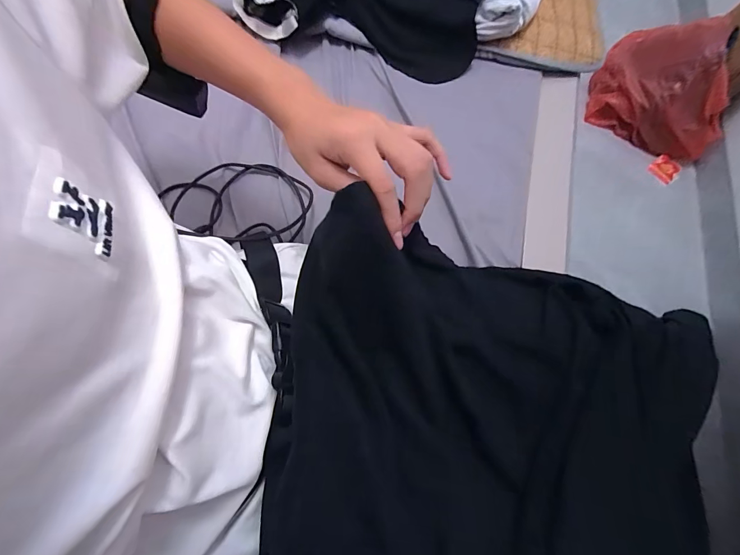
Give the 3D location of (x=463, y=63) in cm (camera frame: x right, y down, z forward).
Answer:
(14.8, -33.8, 56.5)

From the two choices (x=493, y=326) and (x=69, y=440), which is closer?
(x=69, y=440)

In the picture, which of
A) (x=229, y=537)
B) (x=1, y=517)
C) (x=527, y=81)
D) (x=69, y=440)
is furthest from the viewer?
(x=527, y=81)

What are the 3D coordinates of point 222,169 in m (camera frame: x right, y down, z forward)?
(-0.215, -0.156, 0.514)

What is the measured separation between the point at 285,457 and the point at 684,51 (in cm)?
137.9

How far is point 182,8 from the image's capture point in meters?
0.290

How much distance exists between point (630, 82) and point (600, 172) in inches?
10.30

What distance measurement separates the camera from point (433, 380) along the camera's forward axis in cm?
33.8

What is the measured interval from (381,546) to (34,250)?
330 mm

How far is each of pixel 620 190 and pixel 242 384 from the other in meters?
1.263

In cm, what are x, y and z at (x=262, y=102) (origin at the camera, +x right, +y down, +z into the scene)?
(-9.5, -15.3, 31.1)

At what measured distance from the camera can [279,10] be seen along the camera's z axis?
54.2cm

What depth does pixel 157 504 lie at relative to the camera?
0.217 meters

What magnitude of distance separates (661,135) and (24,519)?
4.983 feet

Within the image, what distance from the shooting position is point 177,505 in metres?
0.222

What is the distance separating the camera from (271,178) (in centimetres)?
52.3

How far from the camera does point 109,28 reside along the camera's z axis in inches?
10.81

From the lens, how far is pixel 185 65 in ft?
1.040

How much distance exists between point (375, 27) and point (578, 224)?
0.968m

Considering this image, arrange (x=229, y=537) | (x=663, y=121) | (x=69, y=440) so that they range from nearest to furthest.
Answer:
(x=69, y=440), (x=229, y=537), (x=663, y=121)

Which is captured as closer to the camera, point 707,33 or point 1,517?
point 1,517

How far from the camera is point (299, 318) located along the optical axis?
1.073 feet

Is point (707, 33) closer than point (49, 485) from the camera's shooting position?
No
